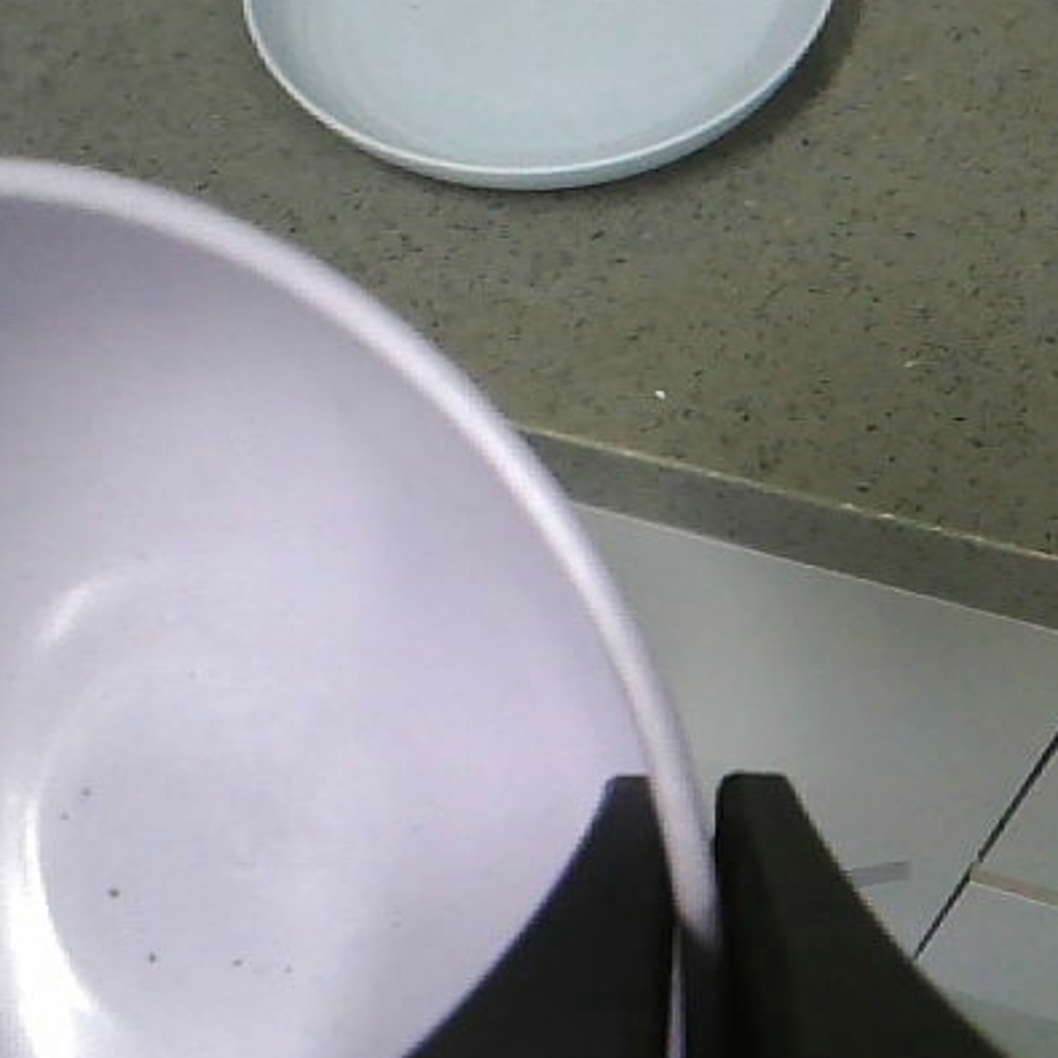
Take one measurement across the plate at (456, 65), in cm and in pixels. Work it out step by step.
Actual span ≈ 19.1 cm
Opposite edges: (269, 65), (794, 65)
Span in the image = 794 - 269 = 525 px
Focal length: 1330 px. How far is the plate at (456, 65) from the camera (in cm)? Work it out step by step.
Depth = focal length × actual span / span in the image = 1330 × 19.1 / 525 = 48.4 cm
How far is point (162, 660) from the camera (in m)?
0.164
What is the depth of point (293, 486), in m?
0.151
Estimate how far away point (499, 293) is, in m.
0.472
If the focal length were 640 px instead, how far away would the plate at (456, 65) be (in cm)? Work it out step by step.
Depth = focal length × actual span / span in the image = 640 × 19.1 / 525 = 23.3 cm
